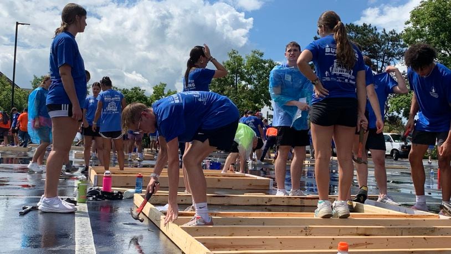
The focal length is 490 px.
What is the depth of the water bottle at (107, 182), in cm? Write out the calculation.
Edges: (106, 170), (107, 191)
Actual span ~ 30.3 cm
Span in pixels = sqrt((107 - 106)**2 + (191 - 170)**2) = 21 px
Depth = focal length * actual span / span in pixels = 490 * 30.3 / 21 = 707.0 cm
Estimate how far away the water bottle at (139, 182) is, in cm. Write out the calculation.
Edges: (140, 173), (138, 193)
Actual span ~ 30.0 cm
Span in pixels = sqrt((140 - 138)**2 + (193 - 173)**2) = 20 px
Depth = focal length * actual span / span in pixels = 490 * 30.0 / 20 = 735.0 cm
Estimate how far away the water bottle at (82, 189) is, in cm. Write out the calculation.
Edges: (82, 175), (80, 203)
Actual span ~ 34.8 cm
Span in pixels = sqrt((82 - 80)**2 + (203 - 175)**2) = 28 px
Depth = focal length * actual span / span in pixels = 490 * 34.8 / 28 = 609.0 cm
